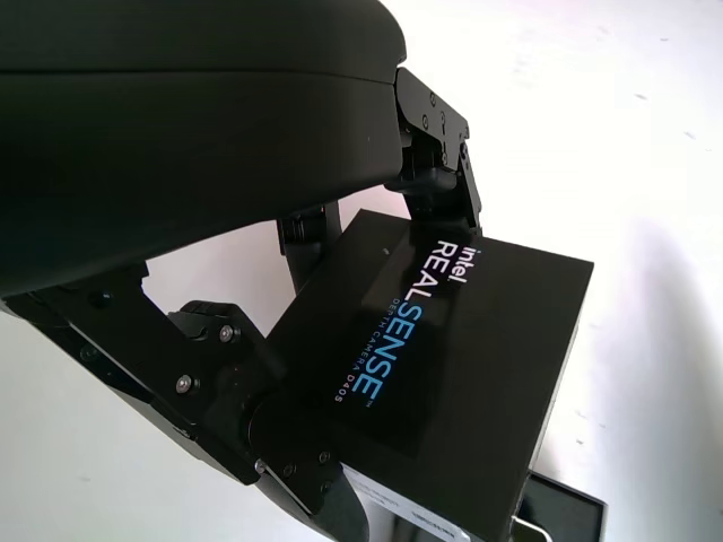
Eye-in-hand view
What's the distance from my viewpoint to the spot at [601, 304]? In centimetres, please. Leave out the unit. 26.6
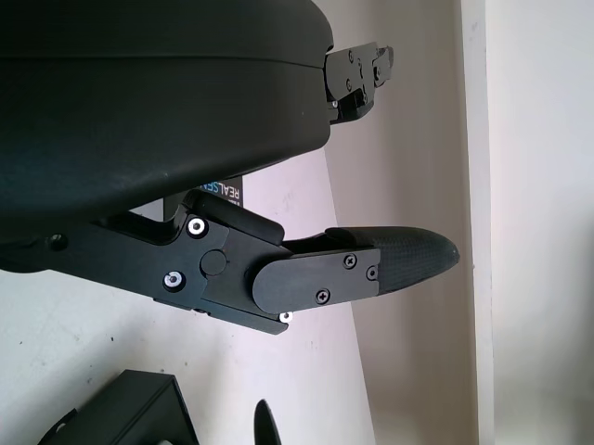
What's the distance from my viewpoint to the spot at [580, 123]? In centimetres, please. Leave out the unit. 41.7
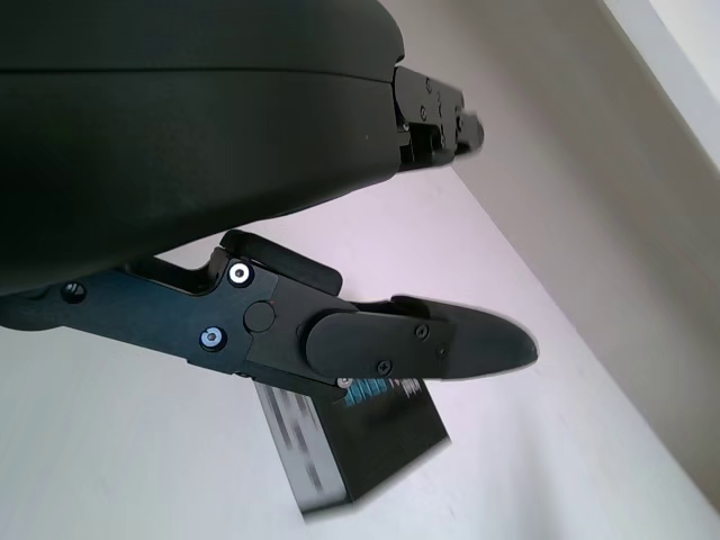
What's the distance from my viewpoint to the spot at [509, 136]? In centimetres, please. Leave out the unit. 44.8
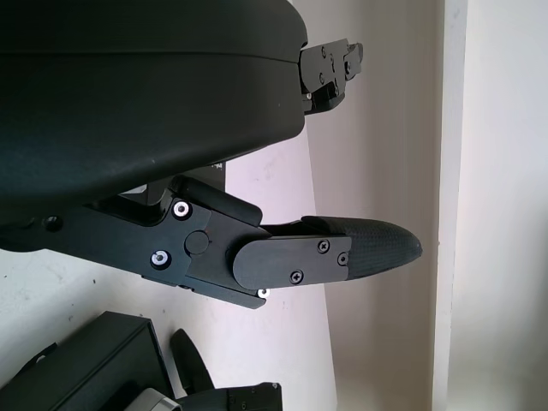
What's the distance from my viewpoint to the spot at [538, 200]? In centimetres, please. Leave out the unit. 43.9
